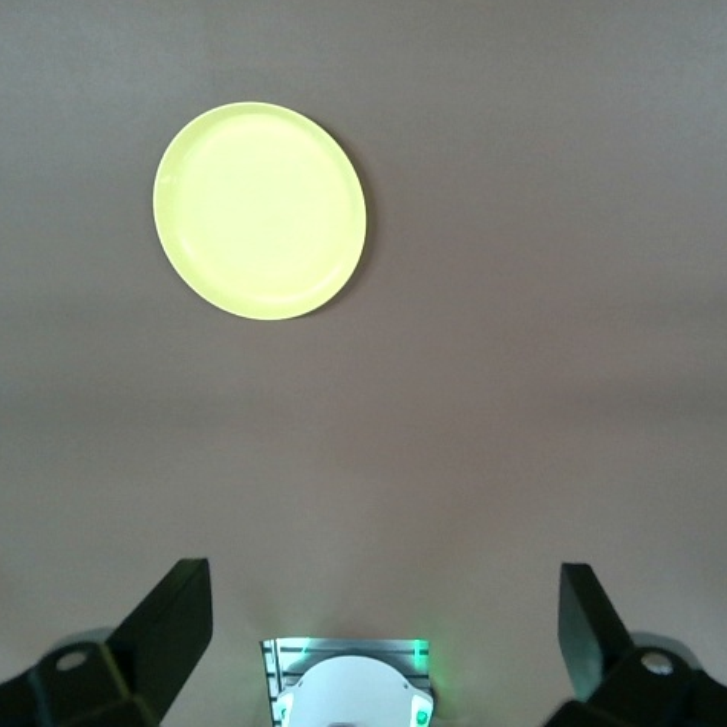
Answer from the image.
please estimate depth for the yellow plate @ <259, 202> 52.5 centimeters
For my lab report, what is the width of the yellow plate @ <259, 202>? 18.6 centimeters
